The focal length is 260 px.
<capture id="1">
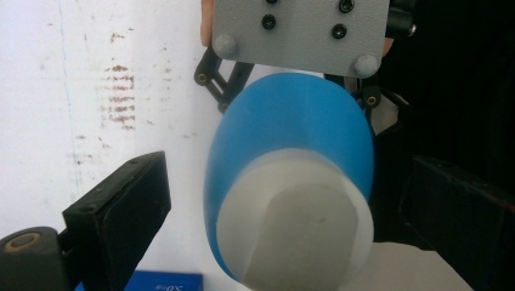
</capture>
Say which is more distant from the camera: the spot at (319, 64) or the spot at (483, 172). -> The spot at (483, 172).
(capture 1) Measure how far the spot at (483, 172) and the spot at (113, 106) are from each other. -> ~55.5 cm.
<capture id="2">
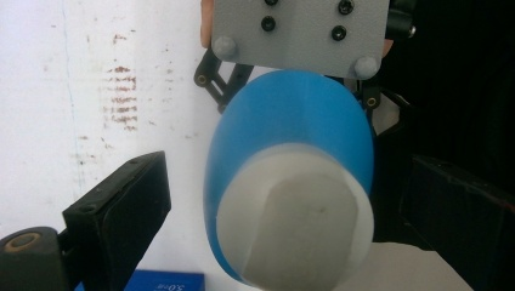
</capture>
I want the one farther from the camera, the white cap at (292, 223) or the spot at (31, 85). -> The spot at (31, 85).
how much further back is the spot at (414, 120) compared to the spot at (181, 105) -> ~9.8 cm.
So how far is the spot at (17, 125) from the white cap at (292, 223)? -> ~48.1 cm.
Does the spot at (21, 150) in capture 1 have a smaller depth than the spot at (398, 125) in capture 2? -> Yes.
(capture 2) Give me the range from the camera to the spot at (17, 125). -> ~38.4 cm.
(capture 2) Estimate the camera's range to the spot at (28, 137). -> ~38.8 cm.
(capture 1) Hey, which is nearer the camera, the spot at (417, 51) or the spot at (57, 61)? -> The spot at (57, 61).
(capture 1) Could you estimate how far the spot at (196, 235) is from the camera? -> ~42.4 cm.
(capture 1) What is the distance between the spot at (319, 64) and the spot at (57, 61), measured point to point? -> ~39.9 cm.
